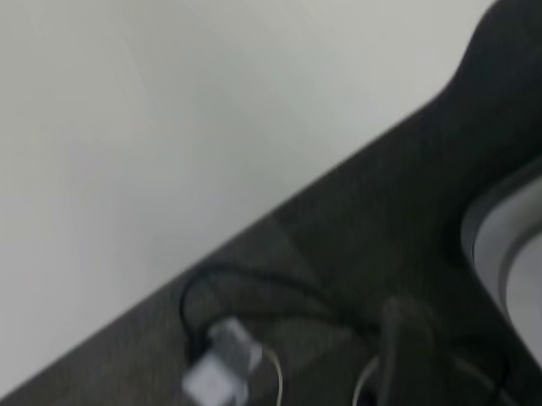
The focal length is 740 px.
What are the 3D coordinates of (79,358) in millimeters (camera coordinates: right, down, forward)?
(-323, 263, 1260)

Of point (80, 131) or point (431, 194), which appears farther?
point (431, 194)

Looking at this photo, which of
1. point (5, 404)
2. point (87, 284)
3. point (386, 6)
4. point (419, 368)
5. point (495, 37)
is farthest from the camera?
point (5, 404)

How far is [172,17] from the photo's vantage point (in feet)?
1.43

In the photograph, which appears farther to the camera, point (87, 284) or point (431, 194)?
point (431, 194)

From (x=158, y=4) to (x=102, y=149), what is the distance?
0.09 metres

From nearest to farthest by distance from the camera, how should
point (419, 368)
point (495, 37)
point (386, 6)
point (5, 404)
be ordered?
point (419, 368) → point (386, 6) → point (495, 37) → point (5, 404)

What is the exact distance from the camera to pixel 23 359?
47.6 centimetres

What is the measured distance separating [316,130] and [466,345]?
864 mm

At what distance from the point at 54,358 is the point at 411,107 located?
0.27m

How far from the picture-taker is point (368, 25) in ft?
1.39

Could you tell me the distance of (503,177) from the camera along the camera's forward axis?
115.5 cm

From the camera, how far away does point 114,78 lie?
1.456 feet

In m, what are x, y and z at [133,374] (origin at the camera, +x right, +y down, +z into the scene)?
(-0.232, 0.289, 1.260)

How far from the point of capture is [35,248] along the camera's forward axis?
0.47 meters

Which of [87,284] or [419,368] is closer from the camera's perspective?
[419,368]

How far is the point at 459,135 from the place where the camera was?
3.776ft

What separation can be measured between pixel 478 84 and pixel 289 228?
0.37m

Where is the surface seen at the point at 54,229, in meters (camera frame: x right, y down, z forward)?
(-0.134, 0.016, 0.462)

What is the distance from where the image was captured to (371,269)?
1200 mm

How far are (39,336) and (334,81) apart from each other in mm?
245

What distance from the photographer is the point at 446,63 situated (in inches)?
16.59

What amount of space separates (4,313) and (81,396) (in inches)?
33.57
